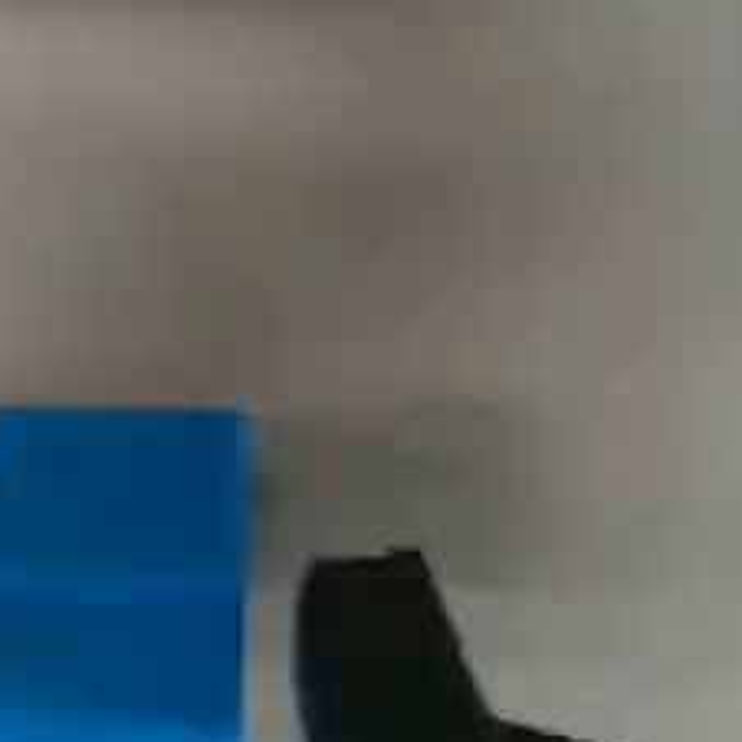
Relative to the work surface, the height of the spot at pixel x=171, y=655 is 3.3cm.
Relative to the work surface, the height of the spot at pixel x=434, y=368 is 0.0cm.
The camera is 14.5cm above the work surface.
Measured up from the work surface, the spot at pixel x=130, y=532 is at 2.3cm.
